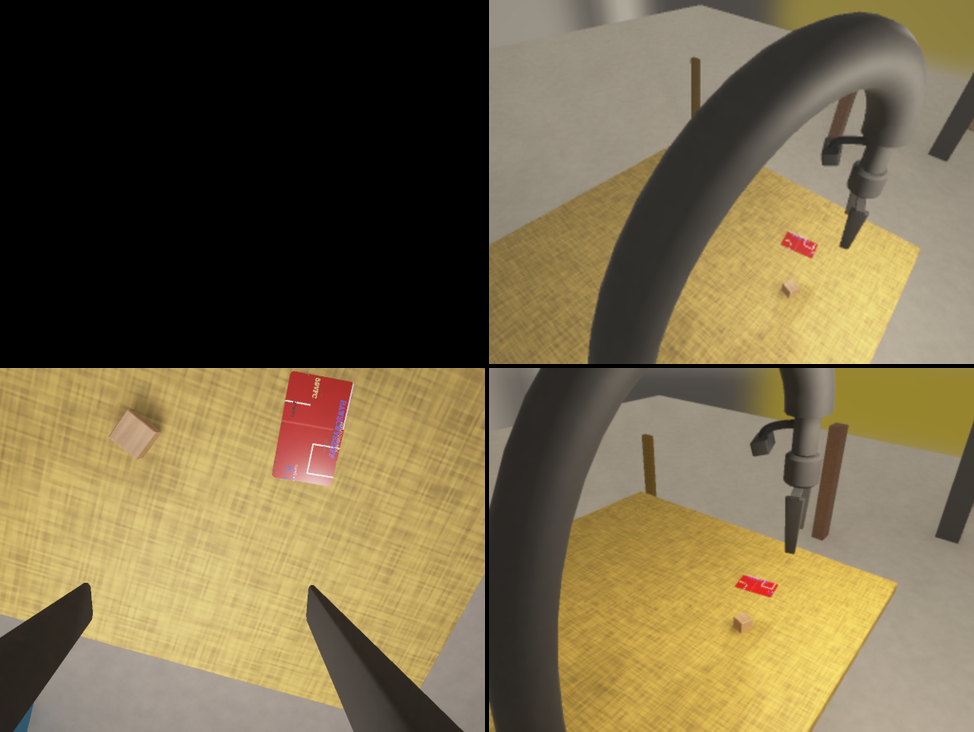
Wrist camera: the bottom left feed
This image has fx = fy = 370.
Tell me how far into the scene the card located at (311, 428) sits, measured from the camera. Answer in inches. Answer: Roughly 12.4 in
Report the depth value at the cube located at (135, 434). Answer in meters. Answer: Roughly 0.287 m
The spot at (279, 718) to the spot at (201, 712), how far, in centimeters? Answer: Roughly 31.3 cm
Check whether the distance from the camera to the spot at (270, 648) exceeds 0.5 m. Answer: No
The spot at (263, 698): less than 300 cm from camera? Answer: Yes
